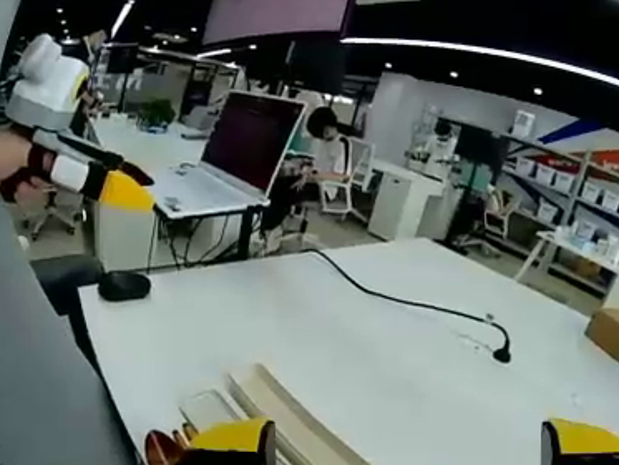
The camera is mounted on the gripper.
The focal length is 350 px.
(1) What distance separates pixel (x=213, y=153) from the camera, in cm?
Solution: 101.8 cm
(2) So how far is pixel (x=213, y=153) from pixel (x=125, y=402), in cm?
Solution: 79.7 cm
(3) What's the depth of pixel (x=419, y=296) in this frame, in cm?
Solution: 80.8 cm
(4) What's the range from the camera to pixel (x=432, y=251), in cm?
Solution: 121.1 cm
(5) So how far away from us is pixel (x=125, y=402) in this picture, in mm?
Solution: 346 mm
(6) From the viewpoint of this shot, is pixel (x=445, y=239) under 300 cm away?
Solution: Nope
